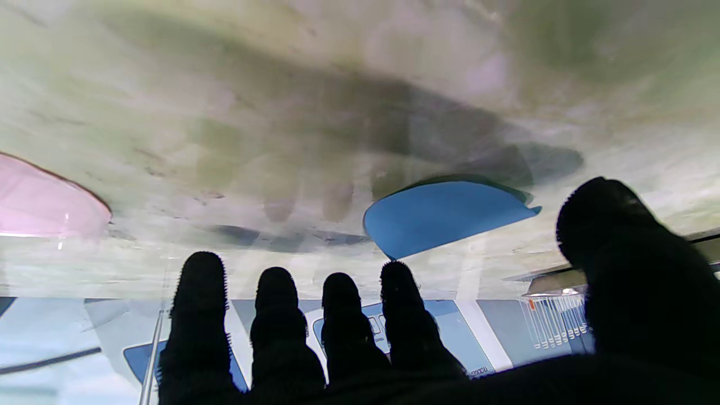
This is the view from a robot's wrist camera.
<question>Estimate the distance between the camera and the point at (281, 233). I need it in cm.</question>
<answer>16.0</answer>
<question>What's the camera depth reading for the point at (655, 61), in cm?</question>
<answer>7.0</answer>
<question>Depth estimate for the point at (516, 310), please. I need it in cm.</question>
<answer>73.1</answer>
